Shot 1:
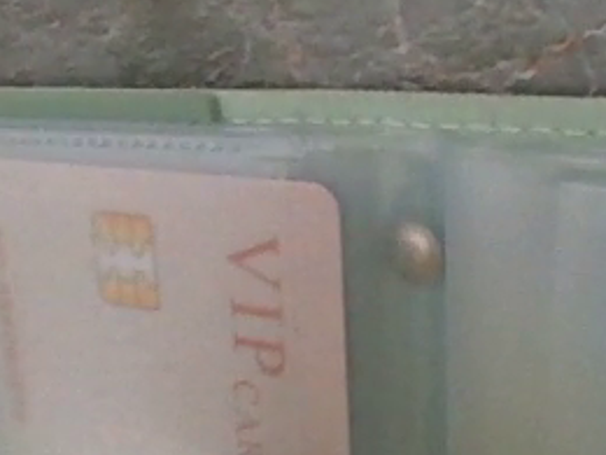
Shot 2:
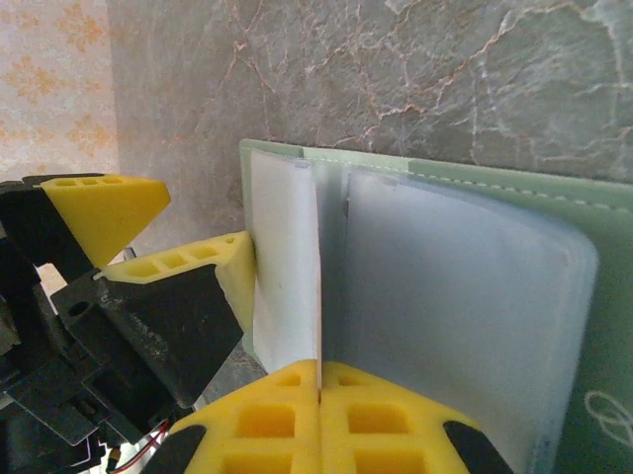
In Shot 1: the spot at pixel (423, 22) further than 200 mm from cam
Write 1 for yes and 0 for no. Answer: 0
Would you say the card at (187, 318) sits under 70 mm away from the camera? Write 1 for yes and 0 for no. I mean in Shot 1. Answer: 0
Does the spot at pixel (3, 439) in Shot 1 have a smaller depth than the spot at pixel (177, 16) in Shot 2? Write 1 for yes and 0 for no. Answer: 1
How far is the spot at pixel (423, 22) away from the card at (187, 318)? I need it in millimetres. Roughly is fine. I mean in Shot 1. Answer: 43 mm
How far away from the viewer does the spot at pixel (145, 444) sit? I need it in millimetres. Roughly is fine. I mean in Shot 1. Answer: 116 mm
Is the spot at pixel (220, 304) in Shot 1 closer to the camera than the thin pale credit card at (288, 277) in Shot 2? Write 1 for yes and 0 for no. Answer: 1
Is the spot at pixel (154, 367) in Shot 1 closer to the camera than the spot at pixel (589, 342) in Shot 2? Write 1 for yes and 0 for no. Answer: 0
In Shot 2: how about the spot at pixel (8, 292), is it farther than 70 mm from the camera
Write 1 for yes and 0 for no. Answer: 1
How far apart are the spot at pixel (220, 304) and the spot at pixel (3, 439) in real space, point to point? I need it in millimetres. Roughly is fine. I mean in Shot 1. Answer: 48 mm
